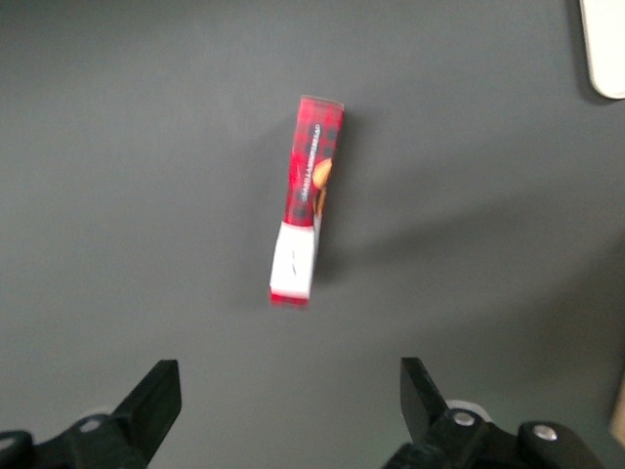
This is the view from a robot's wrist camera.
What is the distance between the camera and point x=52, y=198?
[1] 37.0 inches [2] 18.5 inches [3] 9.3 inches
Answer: 2
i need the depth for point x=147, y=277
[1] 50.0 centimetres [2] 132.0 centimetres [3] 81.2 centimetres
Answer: 1
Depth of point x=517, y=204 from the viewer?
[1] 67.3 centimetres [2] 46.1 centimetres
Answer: 2
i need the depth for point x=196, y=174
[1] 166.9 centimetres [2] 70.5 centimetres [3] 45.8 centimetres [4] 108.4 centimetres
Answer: 3
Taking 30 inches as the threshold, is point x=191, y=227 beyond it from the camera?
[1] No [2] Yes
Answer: 1
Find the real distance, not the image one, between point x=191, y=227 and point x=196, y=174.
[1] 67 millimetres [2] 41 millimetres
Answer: 1
